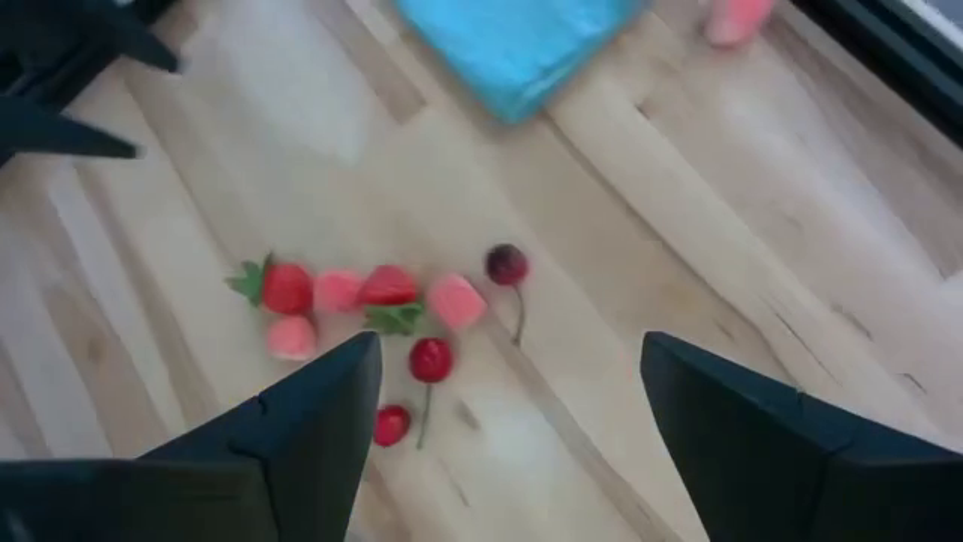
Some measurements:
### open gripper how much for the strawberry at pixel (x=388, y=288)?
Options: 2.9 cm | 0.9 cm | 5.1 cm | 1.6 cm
2.9 cm

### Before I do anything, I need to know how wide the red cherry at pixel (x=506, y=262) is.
2.2 cm.

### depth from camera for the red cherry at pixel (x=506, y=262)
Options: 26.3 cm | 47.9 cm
26.3 cm

